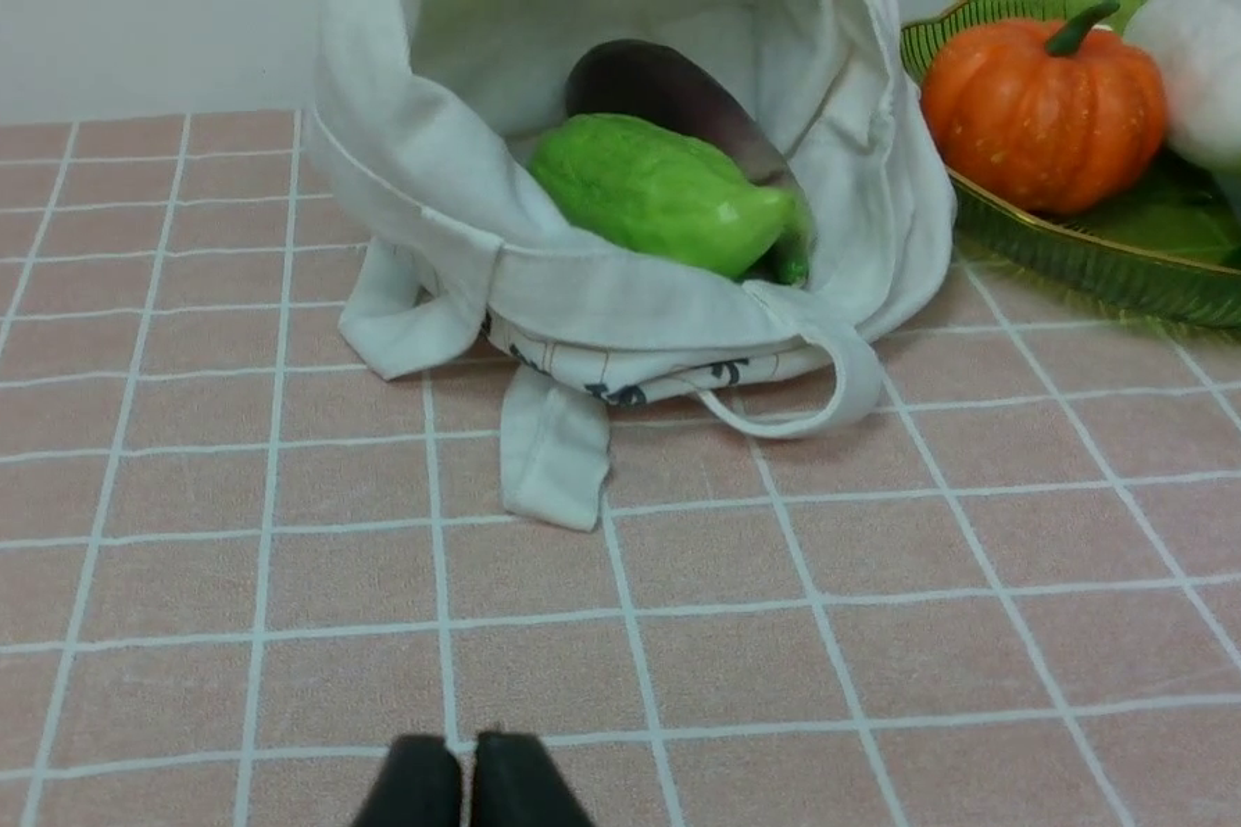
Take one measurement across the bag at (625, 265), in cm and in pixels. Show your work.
Physical span: about 18.9 cm
Edge pixels: (362, 265), (948, 265)
Span in pixels = 948 - 362 = 586 px
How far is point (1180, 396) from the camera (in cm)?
38.1
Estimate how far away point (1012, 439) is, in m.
0.368
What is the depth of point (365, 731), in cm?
29.6
